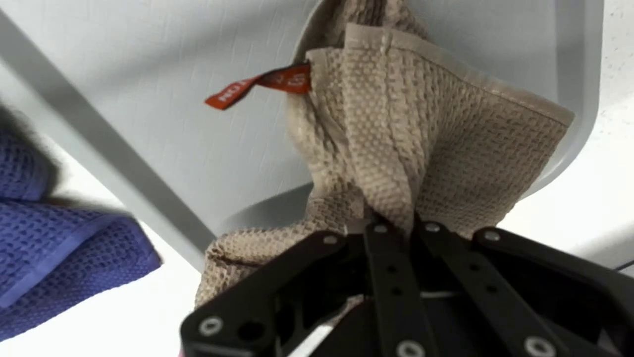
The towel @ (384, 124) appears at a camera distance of 0.14 meters.
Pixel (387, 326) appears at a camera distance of 0.08 meters.
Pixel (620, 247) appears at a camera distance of 0.41 meters.
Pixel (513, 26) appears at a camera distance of 0.23 meters.
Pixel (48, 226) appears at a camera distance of 0.19 meters.
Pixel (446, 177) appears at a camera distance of 0.17 meters.
